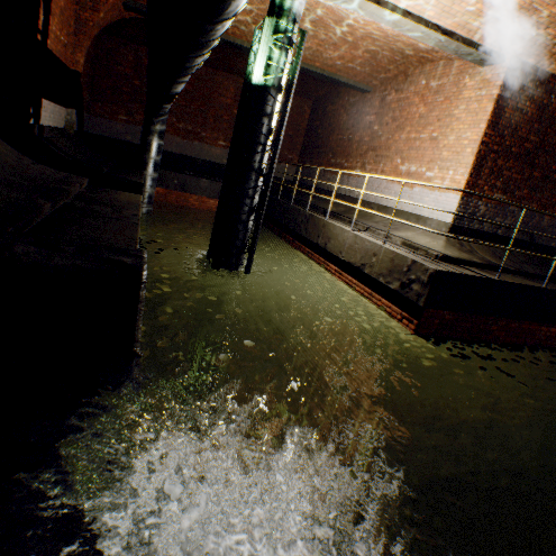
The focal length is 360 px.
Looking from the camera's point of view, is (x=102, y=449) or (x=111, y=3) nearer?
(x=102, y=449)

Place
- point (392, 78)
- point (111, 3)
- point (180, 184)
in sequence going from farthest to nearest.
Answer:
point (180, 184) → point (392, 78) → point (111, 3)

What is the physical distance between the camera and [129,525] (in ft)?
18.4

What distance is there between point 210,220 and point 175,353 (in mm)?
5872

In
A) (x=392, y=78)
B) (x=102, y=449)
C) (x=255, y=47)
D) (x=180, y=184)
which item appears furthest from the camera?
(x=180, y=184)

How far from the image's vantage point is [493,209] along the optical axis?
9064 mm

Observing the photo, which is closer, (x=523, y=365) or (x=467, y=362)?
(x=467, y=362)

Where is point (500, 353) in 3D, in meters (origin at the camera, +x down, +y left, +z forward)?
(1.41, -4.27, 7.37)

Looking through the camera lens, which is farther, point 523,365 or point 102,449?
point 523,365

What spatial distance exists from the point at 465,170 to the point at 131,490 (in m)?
9.38

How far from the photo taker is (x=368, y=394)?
288 inches

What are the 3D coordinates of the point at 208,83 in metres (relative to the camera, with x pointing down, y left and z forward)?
(-8.37, 3.01, 14.66)

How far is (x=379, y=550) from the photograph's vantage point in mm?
6575

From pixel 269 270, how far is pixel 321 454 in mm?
6461

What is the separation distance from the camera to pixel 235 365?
10993 millimetres

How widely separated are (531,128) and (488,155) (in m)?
1.31

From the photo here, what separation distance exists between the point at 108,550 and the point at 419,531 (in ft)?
26.0

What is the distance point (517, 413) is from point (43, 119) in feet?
40.0

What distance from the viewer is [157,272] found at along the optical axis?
14566 millimetres

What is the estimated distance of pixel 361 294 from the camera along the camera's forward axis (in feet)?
25.8

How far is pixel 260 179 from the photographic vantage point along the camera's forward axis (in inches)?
267

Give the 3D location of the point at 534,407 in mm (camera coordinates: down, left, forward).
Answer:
(2737, -5488, 8368)

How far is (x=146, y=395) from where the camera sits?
27.8 feet
